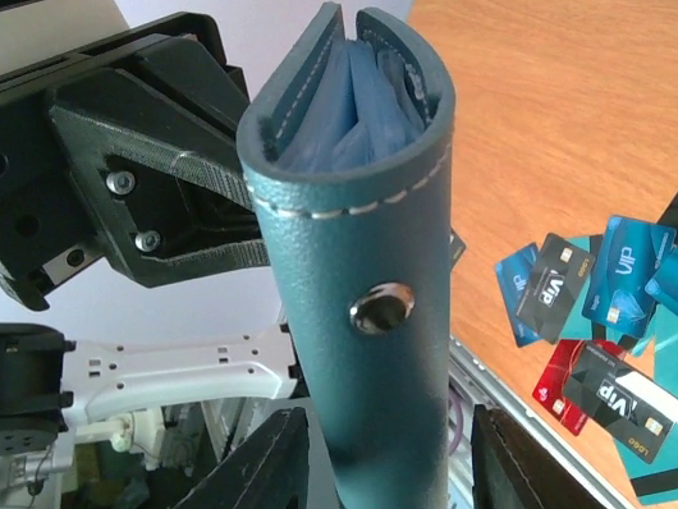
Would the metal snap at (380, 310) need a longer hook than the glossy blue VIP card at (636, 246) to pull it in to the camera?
no

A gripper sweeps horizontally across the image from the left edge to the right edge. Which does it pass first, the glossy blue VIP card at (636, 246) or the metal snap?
the metal snap

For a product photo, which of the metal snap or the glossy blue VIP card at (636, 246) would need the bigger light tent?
the glossy blue VIP card

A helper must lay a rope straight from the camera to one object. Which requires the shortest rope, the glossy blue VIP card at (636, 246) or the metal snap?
the metal snap

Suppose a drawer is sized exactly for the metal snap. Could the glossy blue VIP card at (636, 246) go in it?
no

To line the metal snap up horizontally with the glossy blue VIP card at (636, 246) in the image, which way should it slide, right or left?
right

